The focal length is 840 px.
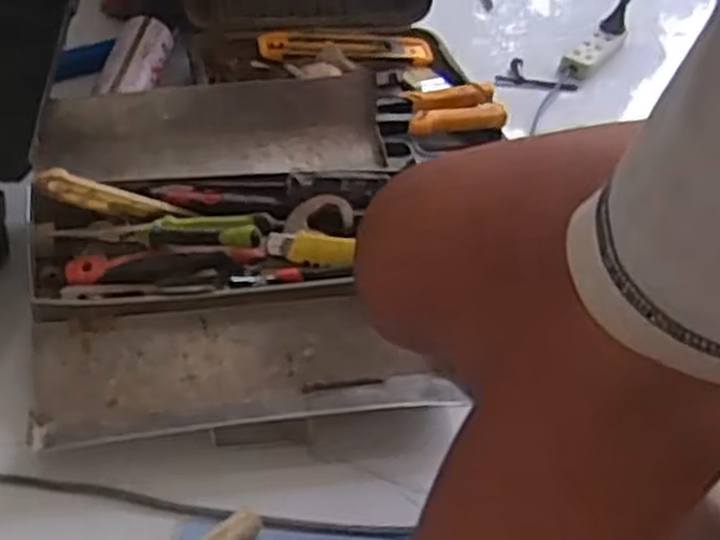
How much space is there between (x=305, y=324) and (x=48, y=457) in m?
0.250

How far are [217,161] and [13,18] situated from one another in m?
0.262

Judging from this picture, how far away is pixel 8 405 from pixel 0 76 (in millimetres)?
382

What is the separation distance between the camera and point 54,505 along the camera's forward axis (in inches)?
24.25

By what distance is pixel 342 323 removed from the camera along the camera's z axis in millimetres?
760

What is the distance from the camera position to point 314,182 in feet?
2.683

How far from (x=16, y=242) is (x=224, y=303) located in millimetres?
217

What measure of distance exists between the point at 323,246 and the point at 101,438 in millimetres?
260

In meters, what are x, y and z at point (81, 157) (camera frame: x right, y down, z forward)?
(-0.287, -0.116, 0.823)

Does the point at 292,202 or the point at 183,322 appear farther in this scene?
the point at 292,202

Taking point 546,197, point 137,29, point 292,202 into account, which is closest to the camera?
point 546,197

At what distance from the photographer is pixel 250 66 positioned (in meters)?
1.008

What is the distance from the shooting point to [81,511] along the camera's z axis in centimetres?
61.8

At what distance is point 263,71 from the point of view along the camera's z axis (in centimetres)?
101.2

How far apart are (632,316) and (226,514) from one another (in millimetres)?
421

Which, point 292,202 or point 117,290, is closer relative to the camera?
point 117,290

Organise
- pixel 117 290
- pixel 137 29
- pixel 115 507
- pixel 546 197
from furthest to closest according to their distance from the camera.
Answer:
pixel 137 29 → pixel 117 290 → pixel 115 507 → pixel 546 197

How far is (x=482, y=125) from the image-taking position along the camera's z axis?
965 millimetres

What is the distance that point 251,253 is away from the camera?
2.463 feet

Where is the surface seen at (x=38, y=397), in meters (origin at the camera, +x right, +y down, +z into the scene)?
(-0.269, 0.107, 0.664)

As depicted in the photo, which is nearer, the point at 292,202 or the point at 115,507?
the point at 115,507

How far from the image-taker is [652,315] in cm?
30.6

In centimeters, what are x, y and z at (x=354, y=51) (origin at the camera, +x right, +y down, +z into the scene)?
(-1.2, -27.6, 106.5)
